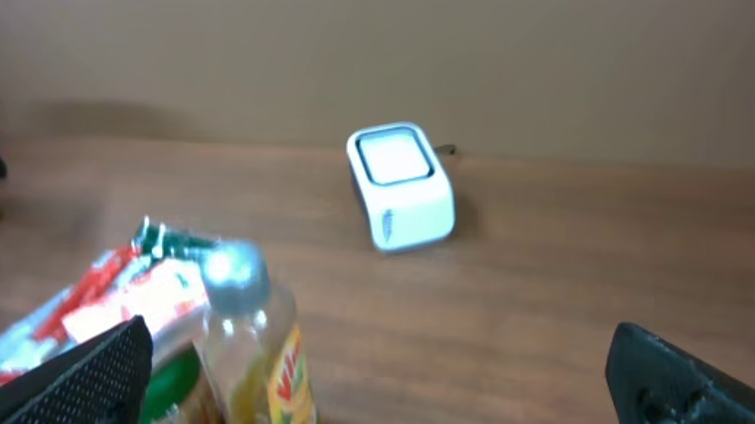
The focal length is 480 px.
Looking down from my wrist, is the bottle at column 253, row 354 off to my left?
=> Yes.
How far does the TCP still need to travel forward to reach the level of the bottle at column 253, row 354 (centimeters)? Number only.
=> 10.6
